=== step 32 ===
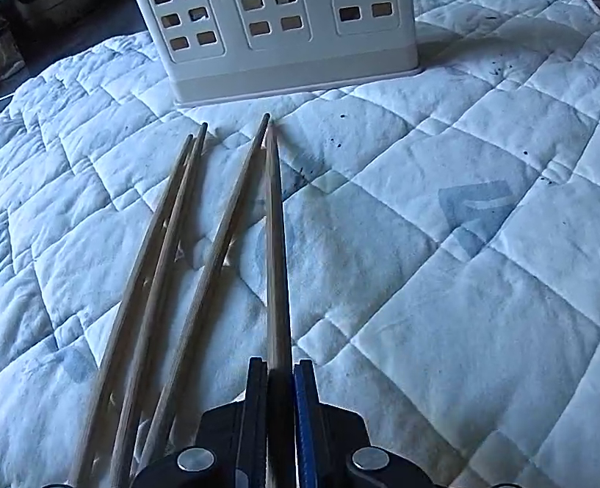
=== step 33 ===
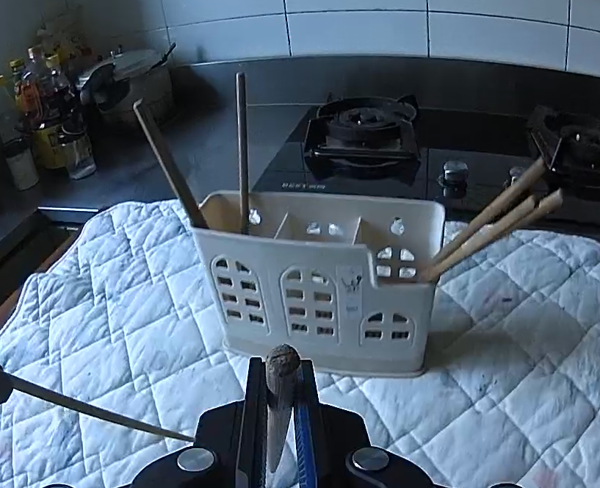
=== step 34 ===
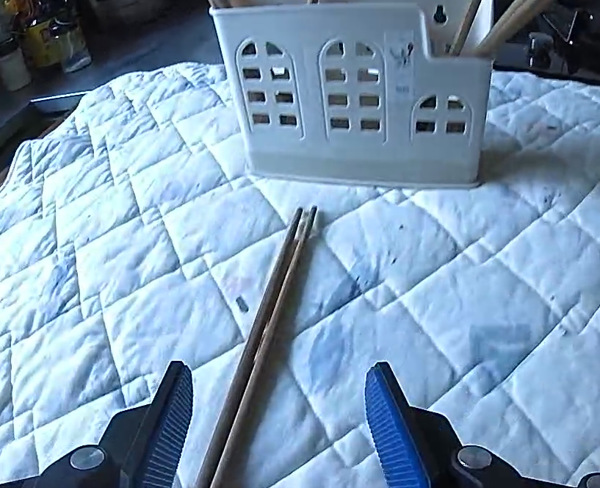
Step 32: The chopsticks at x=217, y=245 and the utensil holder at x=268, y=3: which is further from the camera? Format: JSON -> {"value": "utensil holder"}
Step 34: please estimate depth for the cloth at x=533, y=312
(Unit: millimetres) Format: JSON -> {"value_mm": 244}
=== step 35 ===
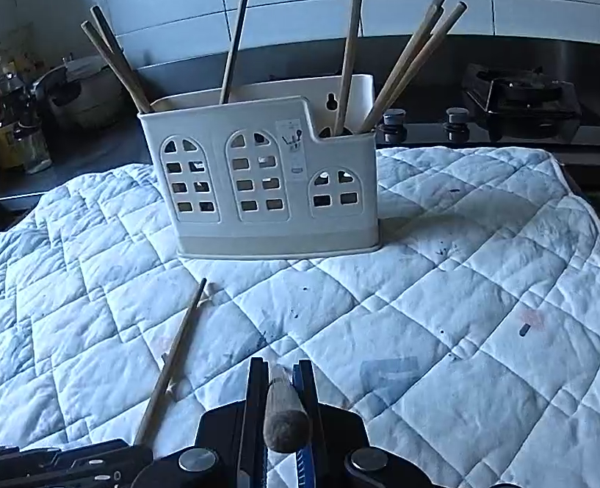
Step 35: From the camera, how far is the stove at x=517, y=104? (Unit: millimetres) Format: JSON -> {"value_mm": 746}
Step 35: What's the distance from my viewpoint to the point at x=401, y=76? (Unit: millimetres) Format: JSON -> {"value_mm": 300}
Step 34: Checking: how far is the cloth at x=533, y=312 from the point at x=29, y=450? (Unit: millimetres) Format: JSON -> {"value_mm": 307}
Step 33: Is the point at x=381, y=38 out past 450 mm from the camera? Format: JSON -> {"value": true}
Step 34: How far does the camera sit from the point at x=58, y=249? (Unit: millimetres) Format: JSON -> {"value_mm": 339}
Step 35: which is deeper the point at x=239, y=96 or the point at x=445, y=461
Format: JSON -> {"value": "point at x=239, y=96"}
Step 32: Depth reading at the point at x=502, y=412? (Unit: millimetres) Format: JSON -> {"value_mm": 135}
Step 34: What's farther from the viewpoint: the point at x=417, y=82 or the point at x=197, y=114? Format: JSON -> {"value": "point at x=197, y=114"}
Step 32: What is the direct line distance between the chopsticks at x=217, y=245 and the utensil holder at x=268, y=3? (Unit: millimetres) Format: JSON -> {"value_mm": 171}
